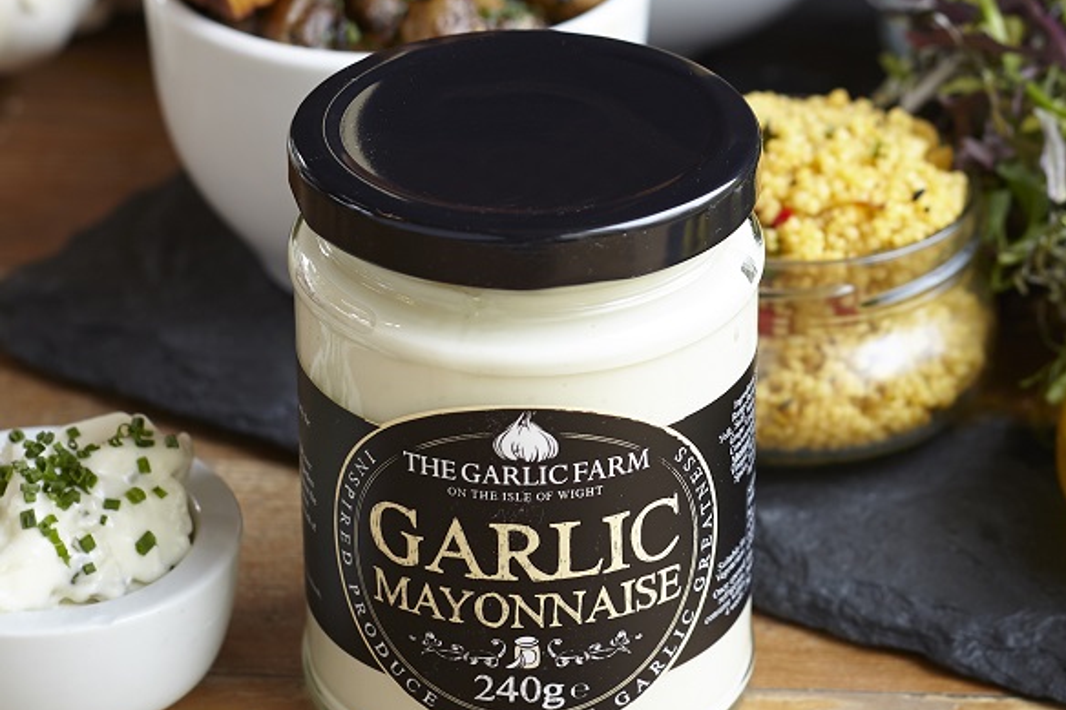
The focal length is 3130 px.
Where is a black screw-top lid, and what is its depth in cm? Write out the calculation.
Location: (522, 157)
Endpoints: (292, 161), (756, 157)
Size in the image = √((756 - 292)² + (161 - 157)²) = 464 px
Physical size ≈ 7.1 cm
Distance = focal length × physical size / size in the image = 3130 × 7.1 / 464 = 47.9 cm
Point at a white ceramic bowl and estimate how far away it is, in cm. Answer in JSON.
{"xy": [276, 77], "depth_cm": 58.6}
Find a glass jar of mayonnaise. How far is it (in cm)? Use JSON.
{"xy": [526, 404], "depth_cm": 47.4}
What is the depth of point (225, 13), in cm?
59.2
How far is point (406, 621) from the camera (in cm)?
49.3
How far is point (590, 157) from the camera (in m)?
0.481
